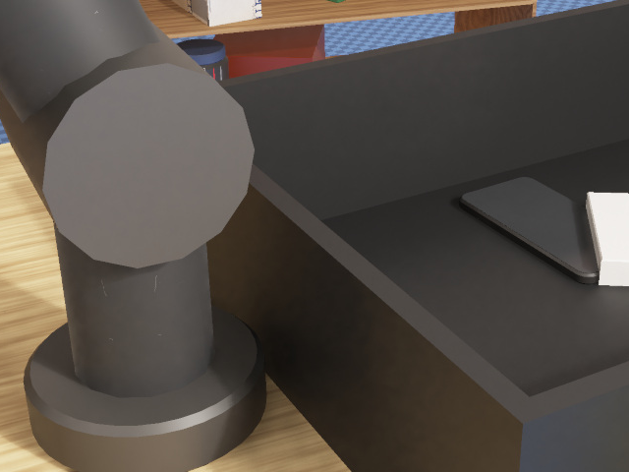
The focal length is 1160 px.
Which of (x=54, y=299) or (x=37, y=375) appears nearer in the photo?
(x=37, y=375)

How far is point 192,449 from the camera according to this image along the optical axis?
1.957ft

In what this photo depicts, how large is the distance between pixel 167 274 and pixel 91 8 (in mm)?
141

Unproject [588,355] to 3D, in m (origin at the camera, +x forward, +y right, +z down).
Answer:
(0.687, 0.162, 0.070)

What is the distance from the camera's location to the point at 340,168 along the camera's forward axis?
32.97 inches

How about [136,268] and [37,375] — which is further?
[37,375]

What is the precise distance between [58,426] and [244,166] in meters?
0.169

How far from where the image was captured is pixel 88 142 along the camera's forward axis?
0.513m

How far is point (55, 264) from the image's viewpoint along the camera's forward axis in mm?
806

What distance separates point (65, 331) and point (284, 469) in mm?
154

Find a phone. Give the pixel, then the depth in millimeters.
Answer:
(539, 224), 817 millimeters

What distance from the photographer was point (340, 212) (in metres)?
0.854

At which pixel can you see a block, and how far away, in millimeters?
(622, 240), 769 millimeters

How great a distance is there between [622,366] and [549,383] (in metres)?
0.192

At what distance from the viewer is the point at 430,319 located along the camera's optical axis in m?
0.508

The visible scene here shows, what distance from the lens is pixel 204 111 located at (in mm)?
530

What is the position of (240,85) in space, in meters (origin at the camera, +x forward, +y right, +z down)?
(0.770, -0.049, -0.100)

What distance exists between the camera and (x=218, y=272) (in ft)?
2.351

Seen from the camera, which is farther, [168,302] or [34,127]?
[168,302]
